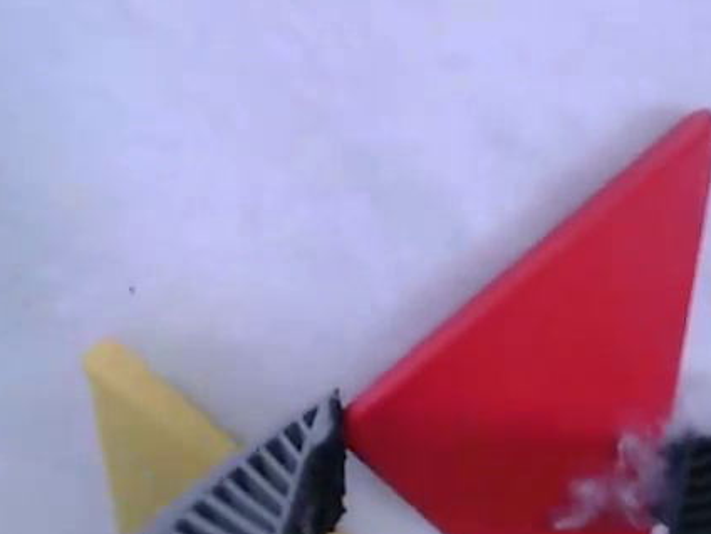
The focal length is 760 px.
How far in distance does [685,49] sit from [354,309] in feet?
0.183

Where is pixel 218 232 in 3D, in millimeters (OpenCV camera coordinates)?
(-19, -5, 110)

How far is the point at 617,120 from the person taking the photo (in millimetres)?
97

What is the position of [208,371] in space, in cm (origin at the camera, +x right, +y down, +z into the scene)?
(-2.3, 1.6, 11.8)

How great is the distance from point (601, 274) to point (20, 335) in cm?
8.7

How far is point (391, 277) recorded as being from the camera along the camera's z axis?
109 millimetres

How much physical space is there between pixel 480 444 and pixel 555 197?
39 millimetres

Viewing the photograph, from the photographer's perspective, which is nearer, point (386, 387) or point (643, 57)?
point (643, 57)

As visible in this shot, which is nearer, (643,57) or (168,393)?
(643,57)

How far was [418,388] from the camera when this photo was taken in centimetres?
11.3

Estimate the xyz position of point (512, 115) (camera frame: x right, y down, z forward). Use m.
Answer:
(0.021, -0.020, 0.099)

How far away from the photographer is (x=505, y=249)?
10.5 cm

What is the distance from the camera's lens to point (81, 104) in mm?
106

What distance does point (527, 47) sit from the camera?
0.314ft

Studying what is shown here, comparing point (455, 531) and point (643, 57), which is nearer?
point (643, 57)

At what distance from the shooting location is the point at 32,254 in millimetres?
114

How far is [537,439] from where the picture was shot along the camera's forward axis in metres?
0.112

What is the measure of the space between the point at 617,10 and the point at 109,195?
0.237 feet

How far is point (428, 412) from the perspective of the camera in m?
0.113

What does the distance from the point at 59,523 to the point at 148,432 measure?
1.10 inches
